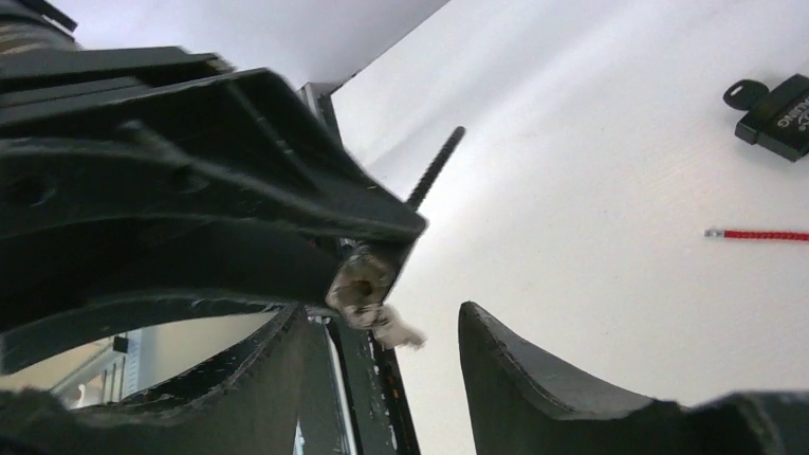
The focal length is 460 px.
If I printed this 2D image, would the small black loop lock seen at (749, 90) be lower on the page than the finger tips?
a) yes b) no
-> b
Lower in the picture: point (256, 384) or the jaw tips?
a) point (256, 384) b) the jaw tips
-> a
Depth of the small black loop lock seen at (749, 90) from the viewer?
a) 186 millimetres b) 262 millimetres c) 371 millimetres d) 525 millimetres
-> c
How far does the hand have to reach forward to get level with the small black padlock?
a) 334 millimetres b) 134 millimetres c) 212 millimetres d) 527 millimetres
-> c
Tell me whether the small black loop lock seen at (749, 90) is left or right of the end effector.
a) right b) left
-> a
